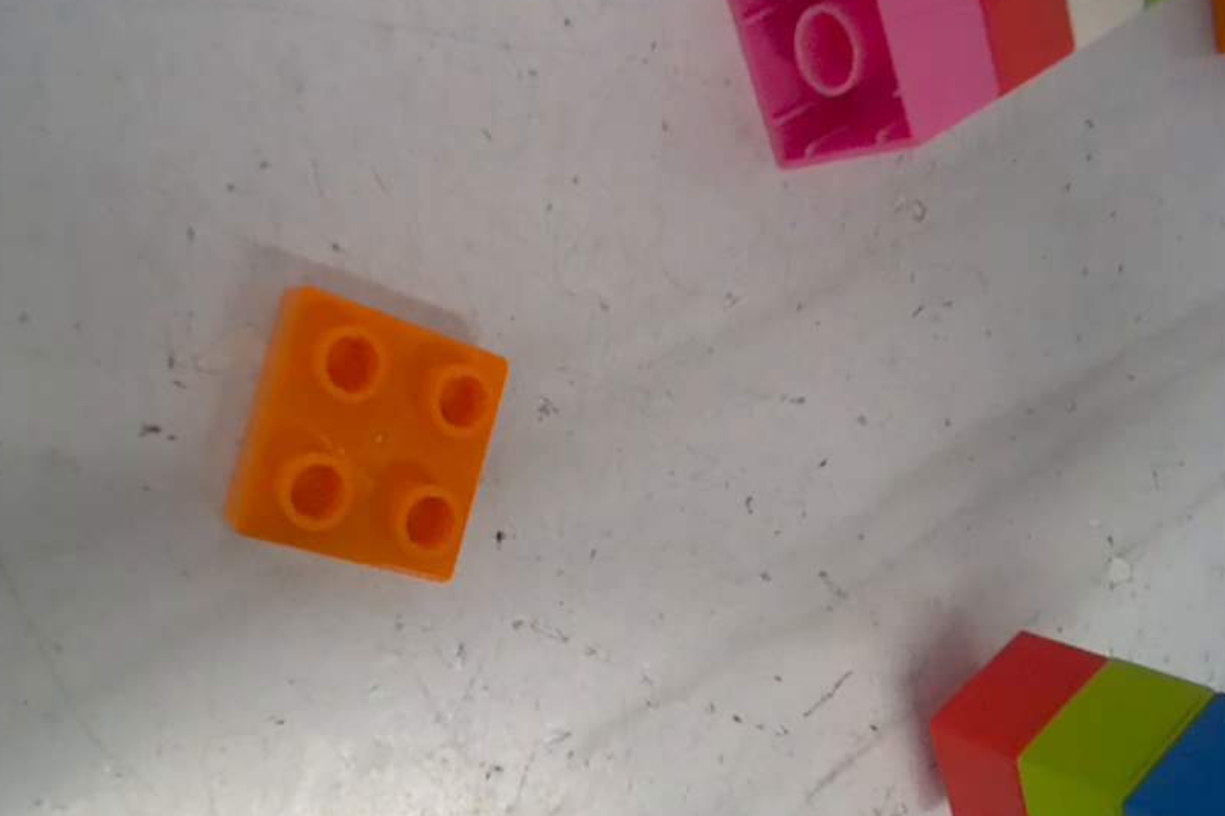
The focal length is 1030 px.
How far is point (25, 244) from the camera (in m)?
0.125
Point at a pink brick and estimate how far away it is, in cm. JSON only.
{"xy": [862, 31], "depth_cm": 15.4}
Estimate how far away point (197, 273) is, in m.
0.135
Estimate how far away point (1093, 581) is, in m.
0.234
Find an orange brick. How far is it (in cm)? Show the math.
Location: (363, 450)
Edge pixels: (335, 555), (400, 320)
Apparent span = √((400 - 335)² + (555 - 320)²) = 244 px
Real span ≈ 3.1 cm
Distance = focal length · real span / apparent span = 1030 · 3.1 / 244 = 13.1 cm
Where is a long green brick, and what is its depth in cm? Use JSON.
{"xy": [1126, 717], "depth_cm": 18.3}
